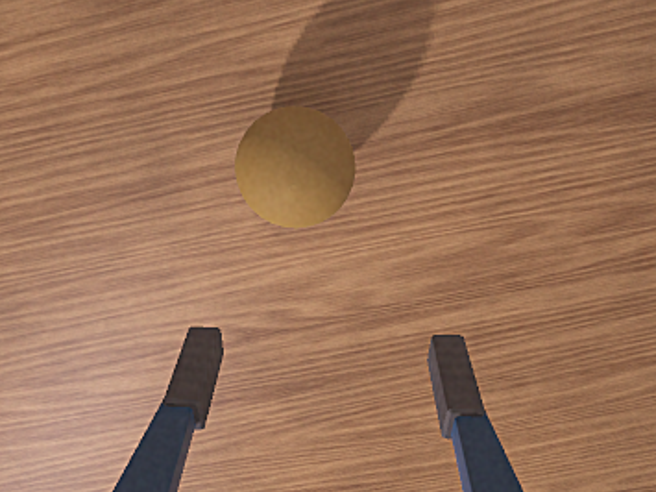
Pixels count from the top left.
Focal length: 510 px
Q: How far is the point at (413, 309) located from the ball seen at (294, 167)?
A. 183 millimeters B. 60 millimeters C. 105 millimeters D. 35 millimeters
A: C. 105 millimeters
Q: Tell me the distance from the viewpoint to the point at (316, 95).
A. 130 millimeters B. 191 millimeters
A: B. 191 millimeters
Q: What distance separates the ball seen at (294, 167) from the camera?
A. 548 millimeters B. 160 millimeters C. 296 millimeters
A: B. 160 millimeters
